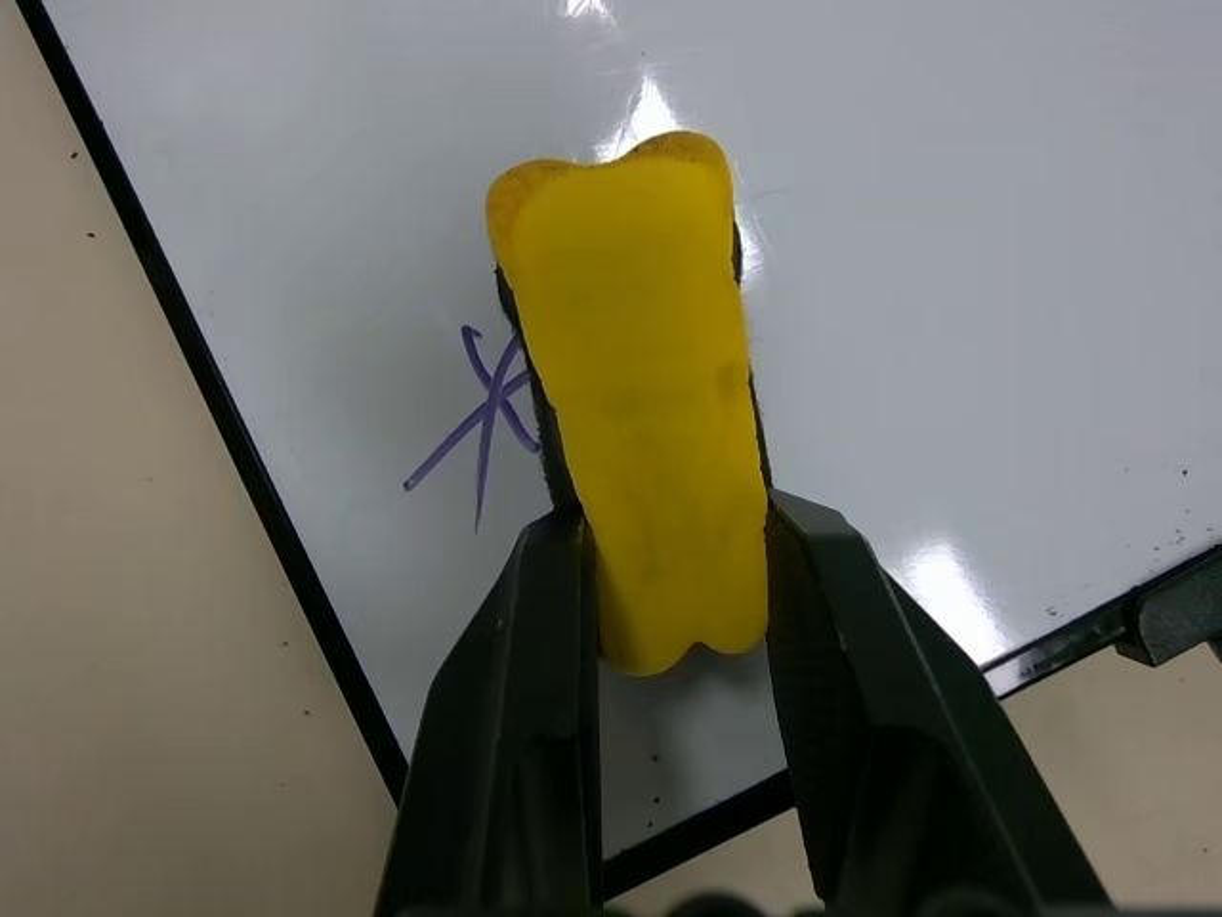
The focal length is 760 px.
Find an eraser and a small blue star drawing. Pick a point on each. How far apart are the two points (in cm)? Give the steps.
Eraser: at (638, 404), depth ≈ 8.9 cm
Small blue star drawing: at (476, 419), depth ≈ 12.8 cm
Gap across the image ≈ 2.6 cm
Depth gap = 12.8 - 8.9 = 3.9 cm
Total distance = √(gap across the image² + depth gap²) = √(2.6² + 3.9²) = 4.7 cm
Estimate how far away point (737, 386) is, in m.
0.091
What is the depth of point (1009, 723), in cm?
6.3
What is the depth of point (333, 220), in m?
0.133
